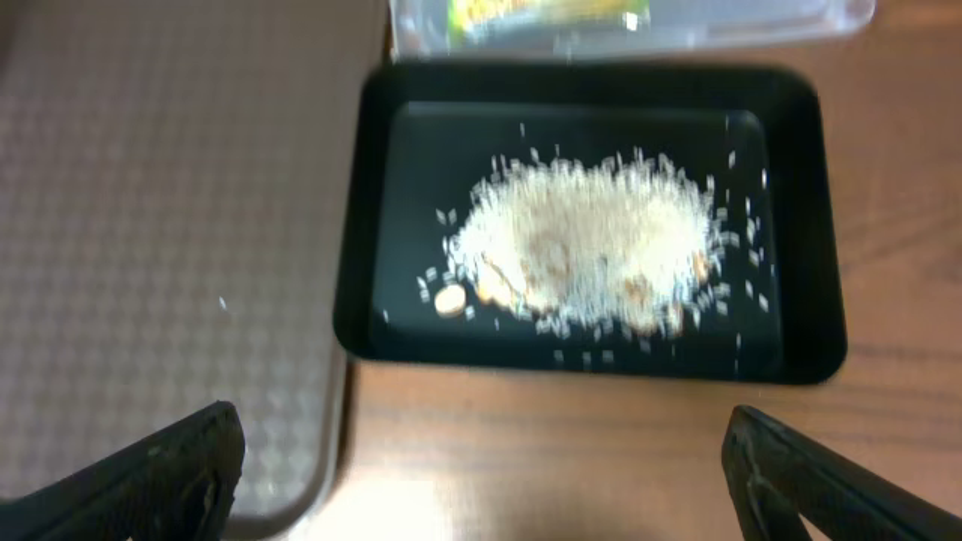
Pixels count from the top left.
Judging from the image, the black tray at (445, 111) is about 272 mm long.
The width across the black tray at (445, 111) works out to 187 mm.
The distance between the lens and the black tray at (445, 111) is 329 mm.
